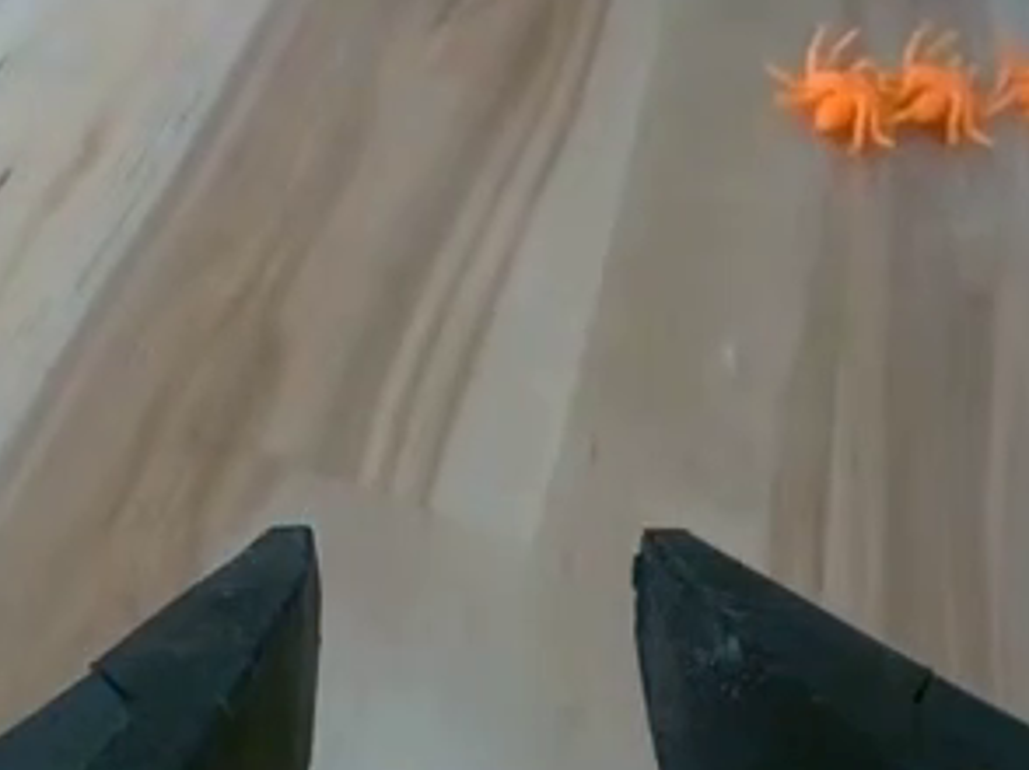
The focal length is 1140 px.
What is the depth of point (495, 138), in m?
0.214
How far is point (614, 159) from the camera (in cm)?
21.6
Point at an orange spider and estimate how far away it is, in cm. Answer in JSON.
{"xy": [834, 96], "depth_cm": 23.1}
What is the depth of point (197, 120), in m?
0.204
